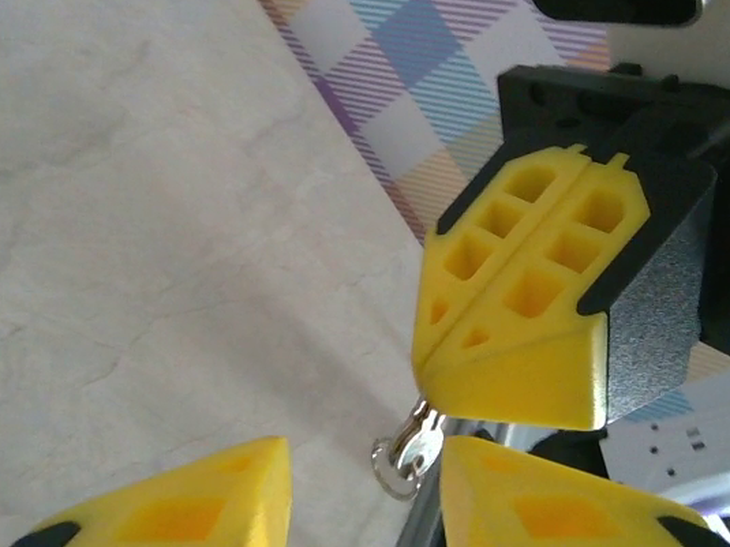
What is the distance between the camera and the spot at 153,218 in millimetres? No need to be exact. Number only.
381

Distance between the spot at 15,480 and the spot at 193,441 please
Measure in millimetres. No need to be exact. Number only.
98

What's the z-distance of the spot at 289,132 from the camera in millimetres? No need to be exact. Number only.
577

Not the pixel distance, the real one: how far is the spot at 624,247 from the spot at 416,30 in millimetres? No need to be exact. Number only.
646

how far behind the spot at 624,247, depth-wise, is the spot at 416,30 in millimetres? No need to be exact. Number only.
570

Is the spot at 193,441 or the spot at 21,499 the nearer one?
spot at 21,499

